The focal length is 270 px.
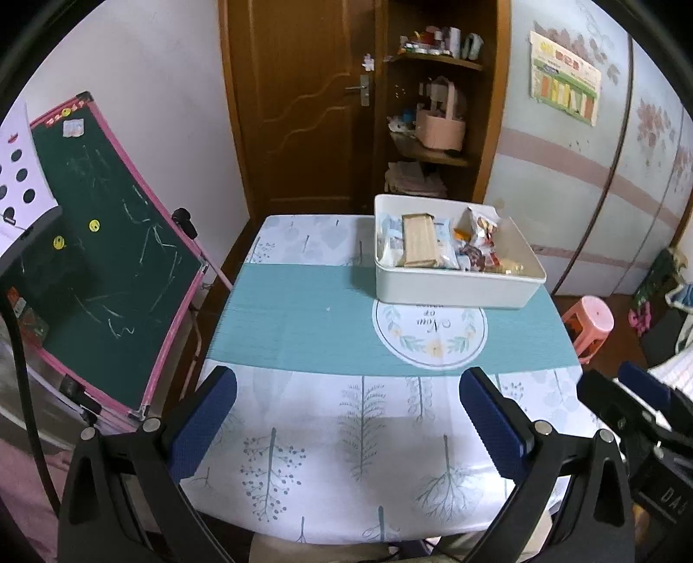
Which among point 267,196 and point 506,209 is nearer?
point 506,209

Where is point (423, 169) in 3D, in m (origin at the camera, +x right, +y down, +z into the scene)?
(0.445, -0.698, 1.340)

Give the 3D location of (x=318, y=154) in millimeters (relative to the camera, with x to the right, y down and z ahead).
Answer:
(-158, -846, 1461)

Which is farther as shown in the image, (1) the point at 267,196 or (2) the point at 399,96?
(1) the point at 267,196

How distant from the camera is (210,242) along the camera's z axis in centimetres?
129.2

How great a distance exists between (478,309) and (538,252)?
41.36 inches

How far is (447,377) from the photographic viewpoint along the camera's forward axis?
1.168 ft

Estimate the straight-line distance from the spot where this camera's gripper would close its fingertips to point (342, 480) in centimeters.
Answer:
23.5

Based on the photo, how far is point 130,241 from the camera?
485 millimetres

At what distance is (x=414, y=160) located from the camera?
1388 millimetres

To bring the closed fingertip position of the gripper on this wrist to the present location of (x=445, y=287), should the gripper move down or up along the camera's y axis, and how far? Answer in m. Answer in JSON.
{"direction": "up", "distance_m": 0.044}

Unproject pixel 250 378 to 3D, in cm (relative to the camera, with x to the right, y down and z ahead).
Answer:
(-14.0, 12.6, 36.2)

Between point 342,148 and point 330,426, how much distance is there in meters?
1.526

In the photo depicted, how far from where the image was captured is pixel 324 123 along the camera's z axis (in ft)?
4.305

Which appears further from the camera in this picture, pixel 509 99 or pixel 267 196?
pixel 267 196

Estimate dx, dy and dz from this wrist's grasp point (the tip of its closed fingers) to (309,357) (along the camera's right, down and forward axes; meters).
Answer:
(-0.053, 0.062, 0.257)

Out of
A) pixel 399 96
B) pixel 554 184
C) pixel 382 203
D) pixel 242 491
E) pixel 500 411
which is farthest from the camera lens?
pixel 399 96

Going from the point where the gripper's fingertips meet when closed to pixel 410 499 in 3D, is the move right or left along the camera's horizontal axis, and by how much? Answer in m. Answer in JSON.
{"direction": "right", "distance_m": 0.080}

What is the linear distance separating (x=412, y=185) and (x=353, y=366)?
44.07 inches

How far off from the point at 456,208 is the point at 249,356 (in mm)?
521

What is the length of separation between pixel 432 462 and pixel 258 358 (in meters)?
0.290

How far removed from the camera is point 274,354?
15.44 inches

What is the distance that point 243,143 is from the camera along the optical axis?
1401 millimetres

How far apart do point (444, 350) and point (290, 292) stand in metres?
0.286

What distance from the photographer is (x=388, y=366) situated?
0.373 meters

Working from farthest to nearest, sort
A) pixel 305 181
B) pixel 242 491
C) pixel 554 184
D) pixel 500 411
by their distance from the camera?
pixel 305 181, pixel 554 184, pixel 242 491, pixel 500 411

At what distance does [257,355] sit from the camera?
1.276ft
